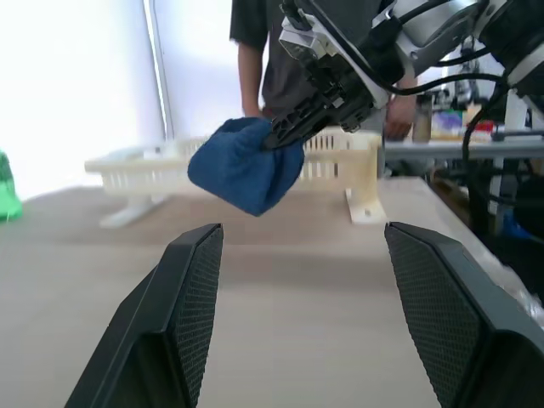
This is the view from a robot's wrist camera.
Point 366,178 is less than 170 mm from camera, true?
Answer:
No.
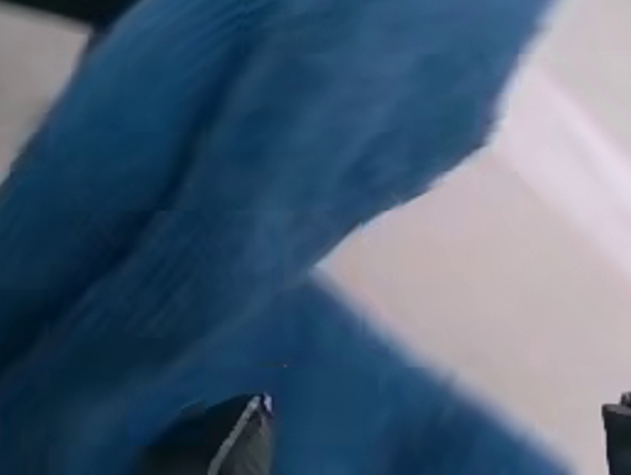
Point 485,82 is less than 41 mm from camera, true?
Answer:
No.
